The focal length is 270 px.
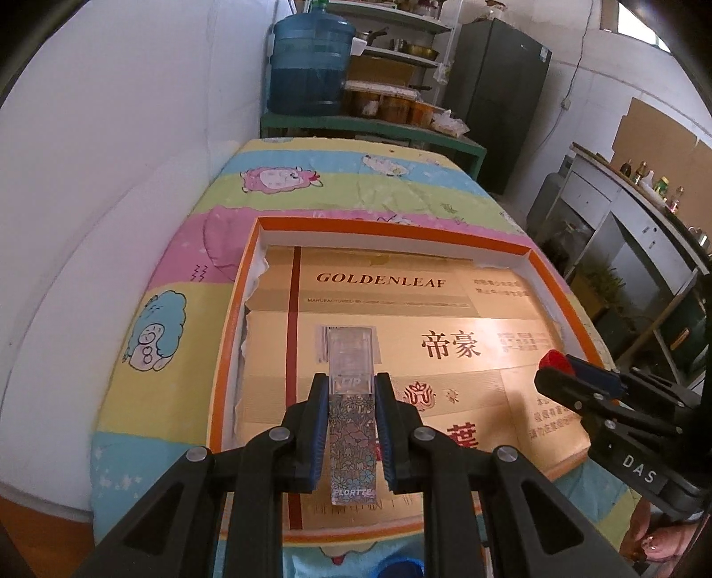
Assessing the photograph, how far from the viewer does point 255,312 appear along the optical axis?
18.2 centimetres

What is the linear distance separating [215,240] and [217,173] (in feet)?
0.754

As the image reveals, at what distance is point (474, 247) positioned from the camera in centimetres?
26.1

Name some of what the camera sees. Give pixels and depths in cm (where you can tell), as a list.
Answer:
- blue water jug (311,62)
- clear lip gloss tube (351,400)
- blue bottle cap (400,568)
- white wall (111,155)
- orange-rimmed tray (232,311): 15.0 cm

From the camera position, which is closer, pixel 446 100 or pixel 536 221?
pixel 536 221

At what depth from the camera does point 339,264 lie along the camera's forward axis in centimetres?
23.4

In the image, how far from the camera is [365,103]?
0.733 metres

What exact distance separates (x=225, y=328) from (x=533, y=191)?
236.8cm

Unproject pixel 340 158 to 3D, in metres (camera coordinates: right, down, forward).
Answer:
(-0.022, -0.279, 0.444)

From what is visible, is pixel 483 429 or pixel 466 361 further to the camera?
pixel 466 361

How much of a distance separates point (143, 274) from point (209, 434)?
180 mm

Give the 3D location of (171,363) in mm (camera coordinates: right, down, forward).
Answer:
(-121, 35, 151)

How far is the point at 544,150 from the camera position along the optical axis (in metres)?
1.459

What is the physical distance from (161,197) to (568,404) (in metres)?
0.378

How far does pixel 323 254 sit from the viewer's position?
24.1 centimetres

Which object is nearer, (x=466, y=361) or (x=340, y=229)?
(x=466, y=361)

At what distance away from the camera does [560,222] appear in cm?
111.6

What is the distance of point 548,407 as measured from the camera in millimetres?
167
